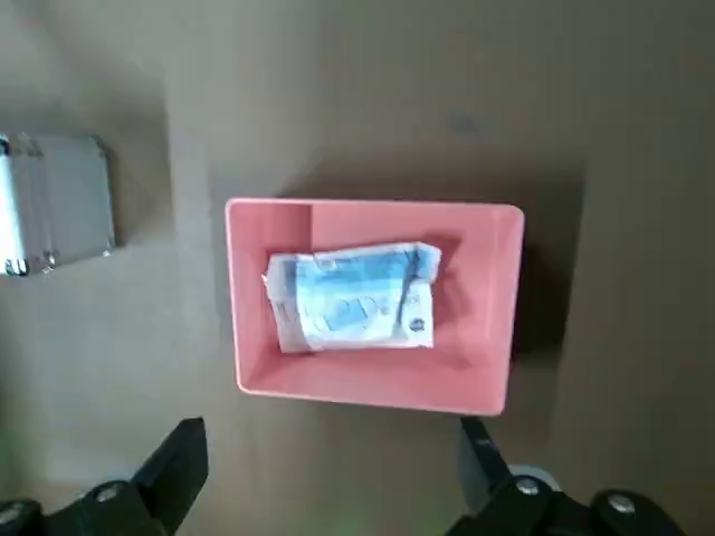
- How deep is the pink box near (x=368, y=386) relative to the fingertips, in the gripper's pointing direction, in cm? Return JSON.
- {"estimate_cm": 37.6}
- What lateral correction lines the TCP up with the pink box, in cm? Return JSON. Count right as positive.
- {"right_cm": 1.9}
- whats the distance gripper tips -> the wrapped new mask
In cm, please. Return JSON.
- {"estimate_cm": 41.0}
